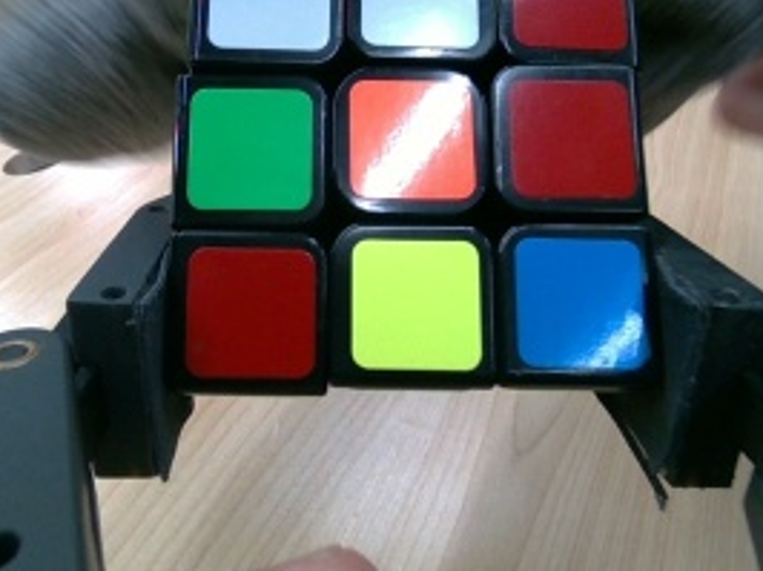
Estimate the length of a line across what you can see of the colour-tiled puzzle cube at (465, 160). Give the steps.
True size: about 6.2 cm
Edge pixels: (176, 160), (641, 160)
Apparent size = 641 - 176 = 465 px
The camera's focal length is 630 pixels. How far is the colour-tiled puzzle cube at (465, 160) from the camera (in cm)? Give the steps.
Distance from the camera = focal length * true size / apparent size = 630 * 6.2 / 465 = 8.4 cm
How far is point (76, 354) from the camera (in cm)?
7.4
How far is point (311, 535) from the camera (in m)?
0.193
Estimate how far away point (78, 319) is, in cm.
7.3
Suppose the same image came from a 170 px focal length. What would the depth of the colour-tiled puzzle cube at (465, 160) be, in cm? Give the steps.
Distance from the camera = focal length * true size / apparent size = 170 * 6.2 / 465 = 2.3 cm
